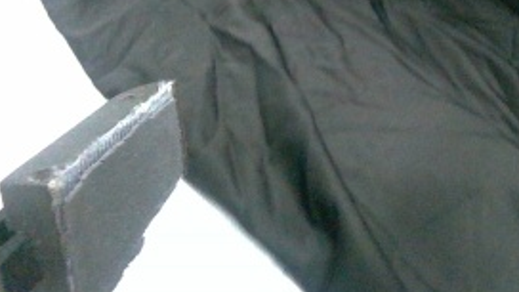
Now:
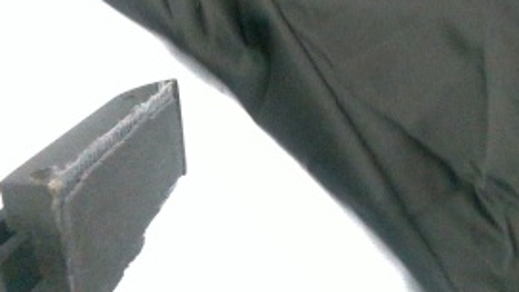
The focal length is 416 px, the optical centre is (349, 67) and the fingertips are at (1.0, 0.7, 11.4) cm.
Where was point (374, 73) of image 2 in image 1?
[443, 256]
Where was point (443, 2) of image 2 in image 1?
[509, 168]
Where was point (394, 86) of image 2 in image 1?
[464, 272]
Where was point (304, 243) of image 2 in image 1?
out of view
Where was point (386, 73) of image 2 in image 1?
[455, 255]
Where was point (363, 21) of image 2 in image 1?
[428, 193]
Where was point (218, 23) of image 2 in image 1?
[284, 201]
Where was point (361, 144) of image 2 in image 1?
out of view
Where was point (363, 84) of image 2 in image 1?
[431, 270]
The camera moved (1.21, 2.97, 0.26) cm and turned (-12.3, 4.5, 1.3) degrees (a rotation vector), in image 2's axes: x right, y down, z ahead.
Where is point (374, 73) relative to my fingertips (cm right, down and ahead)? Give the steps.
Same point in image 1: (443, 256)
Lens distortion: small
With the camera's turn undone = (443, 256) rotated by (12.3, -4.5, -1.3) degrees = (407, 153)
Shift in y = 153 - 73 = 80 px
Pixels from centre = 153 - 67 = 86 px
Depth = (focal length * move down - pixels from centre * move ahead) / shift = (416 * 2.97 - 86 * 0.26) / 80 = (1235.52 - 22.36) / 80 = 1213.16 / 80 = 15.2 cm
Right of the camera = (x - centre x) * depth / focal length = (374 - 349) * 15.2 / 416 = 0.9 cm
Down from the camera = (y - centre y) * depth / focal length = (73 - 67) * 15.2 / 416 = 0.2 cm
From the fingertips = (right, down, depth) - fingertips = (0.9, 0.2, 15.2) - (1.0, 0.7, 11.4) = (-0.1, -0.5, 3.8) cm
Would the fingertips close on that exact spot? no
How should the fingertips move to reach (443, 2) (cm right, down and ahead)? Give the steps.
Same point in image 1: (509, 168)
Lens distortion: small
With the camera's turn undone = (509, 168) rotated by (12.3, -4.5, -1.3) degrees = (470, 72)
Shift in y = 72 - 2 = 70 px
Pixels from centre = 72 - 67 = 5 px
Depth = (focal length * move down - pixels from centre * move ahead) / shift = (416 * 2.97 - 5 * 0.26) / 70 = (1235.52 - 1.3) / 70 = 1234.22 / 70 = 17.6 cm
Right of the camera = (x - centre x) * depth / focal length = (443 - 349) * 17.6 / 416 = 4.0 cm
Down from the camera = (y - centre y) * depth / focal length = (2 - 67) * 17.6 / 416 = -2.8 cm
From the fingertips = (right, down, depth) - fingertips = (4.0, -2.8, 17.6) - (1.0, 0.7, 11.4) = (3.0, -3.5, 6.2) cm
Would the fingertips close on that exact spot? no
